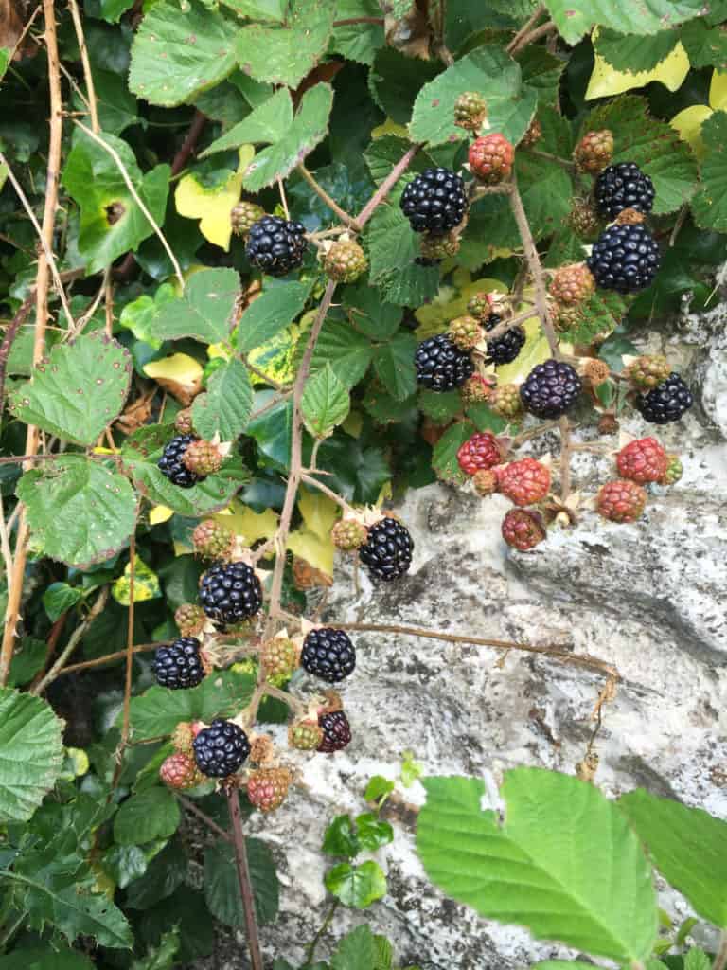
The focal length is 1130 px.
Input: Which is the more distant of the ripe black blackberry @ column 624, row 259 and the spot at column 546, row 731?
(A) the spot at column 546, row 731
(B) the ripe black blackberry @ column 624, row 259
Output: A
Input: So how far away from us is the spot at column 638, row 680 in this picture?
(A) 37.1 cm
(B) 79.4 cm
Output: A
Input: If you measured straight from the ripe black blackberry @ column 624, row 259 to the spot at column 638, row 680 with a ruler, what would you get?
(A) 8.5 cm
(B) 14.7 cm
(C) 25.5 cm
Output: B
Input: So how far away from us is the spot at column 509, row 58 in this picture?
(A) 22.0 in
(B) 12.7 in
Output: B
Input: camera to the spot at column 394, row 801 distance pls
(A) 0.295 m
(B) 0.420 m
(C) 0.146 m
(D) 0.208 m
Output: B
